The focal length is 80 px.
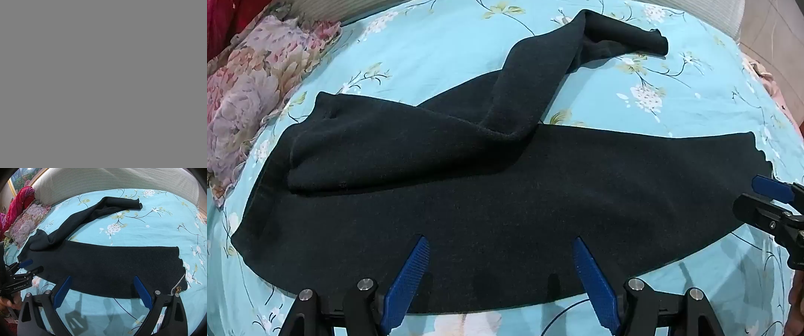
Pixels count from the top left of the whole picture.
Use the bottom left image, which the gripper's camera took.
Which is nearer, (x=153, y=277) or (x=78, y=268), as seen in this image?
(x=153, y=277)

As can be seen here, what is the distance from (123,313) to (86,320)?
0.071 meters

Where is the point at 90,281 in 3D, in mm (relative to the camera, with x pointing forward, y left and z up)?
(152, 25, -55)

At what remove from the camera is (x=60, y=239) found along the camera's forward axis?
22.4 cm

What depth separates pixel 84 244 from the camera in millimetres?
202

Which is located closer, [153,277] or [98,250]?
[153,277]

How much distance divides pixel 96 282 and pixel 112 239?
10.7 cm

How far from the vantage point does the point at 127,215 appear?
8.72 inches

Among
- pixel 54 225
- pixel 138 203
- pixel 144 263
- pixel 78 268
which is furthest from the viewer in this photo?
pixel 54 225

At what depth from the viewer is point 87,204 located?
292mm

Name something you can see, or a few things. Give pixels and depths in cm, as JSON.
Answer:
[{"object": "bedsheet", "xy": [90, 307], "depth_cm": 12.5}]

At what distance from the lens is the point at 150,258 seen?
140 millimetres

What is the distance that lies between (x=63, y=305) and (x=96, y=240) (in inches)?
7.10

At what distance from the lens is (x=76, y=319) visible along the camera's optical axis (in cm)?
11.2

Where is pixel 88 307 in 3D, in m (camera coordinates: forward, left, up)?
(0.126, 0.027, -0.102)

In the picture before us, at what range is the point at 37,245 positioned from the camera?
0.813 ft

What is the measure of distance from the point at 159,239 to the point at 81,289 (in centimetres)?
21.1

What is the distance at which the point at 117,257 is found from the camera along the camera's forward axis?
162 mm
